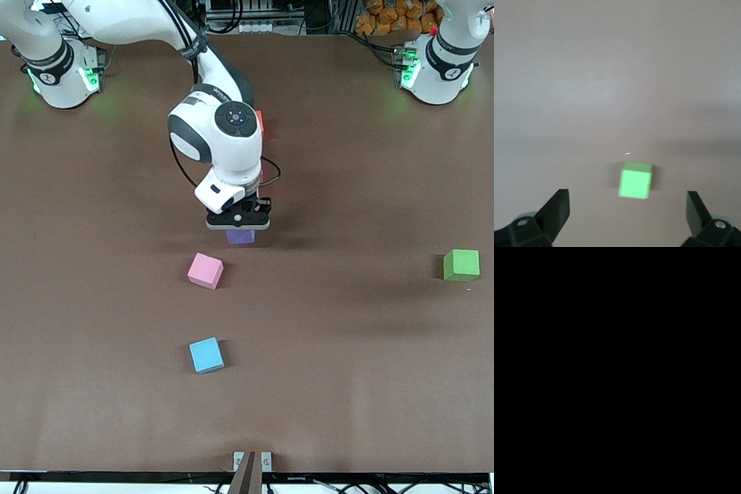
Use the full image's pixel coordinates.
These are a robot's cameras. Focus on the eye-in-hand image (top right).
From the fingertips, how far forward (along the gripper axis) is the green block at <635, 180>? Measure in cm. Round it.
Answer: about 25 centimetres
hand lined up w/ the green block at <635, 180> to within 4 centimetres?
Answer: nope
